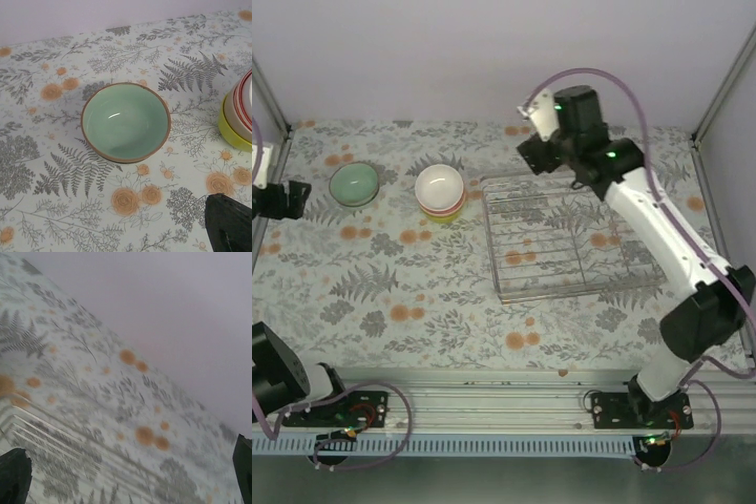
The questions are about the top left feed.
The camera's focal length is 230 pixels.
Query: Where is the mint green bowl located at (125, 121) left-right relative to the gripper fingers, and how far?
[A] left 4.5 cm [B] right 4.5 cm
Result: [B] right 4.5 cm
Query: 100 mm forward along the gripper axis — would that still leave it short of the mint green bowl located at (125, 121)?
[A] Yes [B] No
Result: [A] Yes
